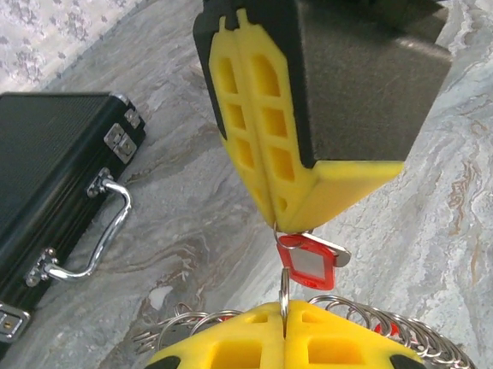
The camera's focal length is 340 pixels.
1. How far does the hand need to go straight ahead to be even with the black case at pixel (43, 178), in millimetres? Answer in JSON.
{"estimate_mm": 214}
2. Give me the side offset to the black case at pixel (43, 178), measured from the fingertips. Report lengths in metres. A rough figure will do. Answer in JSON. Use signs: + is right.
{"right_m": -0.22}
